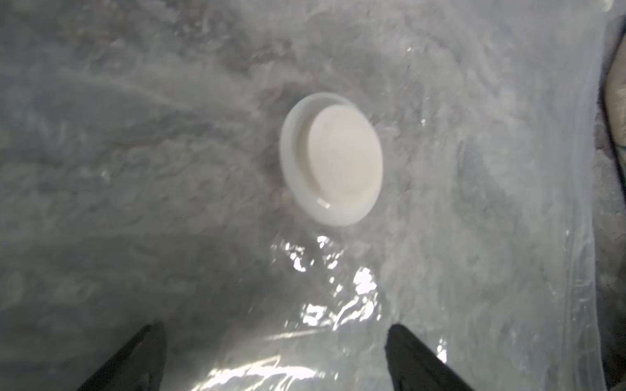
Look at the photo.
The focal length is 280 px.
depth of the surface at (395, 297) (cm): 15.0
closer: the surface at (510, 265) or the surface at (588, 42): surface at (510, 265)
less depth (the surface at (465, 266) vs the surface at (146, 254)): surface at (146, 254)
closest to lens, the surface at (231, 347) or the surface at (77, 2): surface at (77, 2)
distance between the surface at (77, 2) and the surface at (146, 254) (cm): 7.7
